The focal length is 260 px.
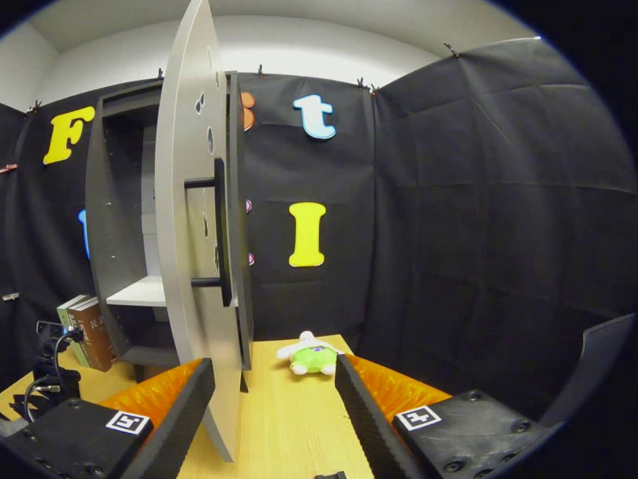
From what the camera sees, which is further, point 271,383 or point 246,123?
point 246,123

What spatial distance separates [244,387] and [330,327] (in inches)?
25.51

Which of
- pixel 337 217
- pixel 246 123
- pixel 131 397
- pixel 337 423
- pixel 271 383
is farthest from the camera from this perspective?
pixel 337 217

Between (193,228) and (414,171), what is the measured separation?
37.92 inches

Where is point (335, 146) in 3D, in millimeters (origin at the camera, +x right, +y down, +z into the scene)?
(91, -472, 1077)

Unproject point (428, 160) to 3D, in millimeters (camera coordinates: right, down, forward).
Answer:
(445, -346, 897)

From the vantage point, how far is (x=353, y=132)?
43.61 inches

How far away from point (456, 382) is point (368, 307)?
61.1 centimetres

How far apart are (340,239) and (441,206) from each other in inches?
18.41

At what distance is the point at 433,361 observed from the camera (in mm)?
838

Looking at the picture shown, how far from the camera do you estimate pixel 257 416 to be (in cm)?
47.1

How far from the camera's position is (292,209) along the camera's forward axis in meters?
1.02

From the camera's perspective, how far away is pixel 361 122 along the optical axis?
1.12m

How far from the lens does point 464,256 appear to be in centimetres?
77.5

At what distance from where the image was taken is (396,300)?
1.06 meters

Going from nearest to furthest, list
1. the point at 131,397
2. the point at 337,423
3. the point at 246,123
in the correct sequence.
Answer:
the point at 131,397 → the point at 337,423 → the point at 246,123

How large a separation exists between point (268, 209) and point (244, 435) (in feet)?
2.88

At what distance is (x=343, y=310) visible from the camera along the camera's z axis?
1165 millimetres

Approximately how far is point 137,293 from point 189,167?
505 millimetres

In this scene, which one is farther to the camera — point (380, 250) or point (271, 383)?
point (380, 250)

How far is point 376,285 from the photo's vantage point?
45.66 inches

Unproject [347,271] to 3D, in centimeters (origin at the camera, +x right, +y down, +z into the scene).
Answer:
(13.1, 16.4, 114.6)

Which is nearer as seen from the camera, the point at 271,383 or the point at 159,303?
the point at 159,303
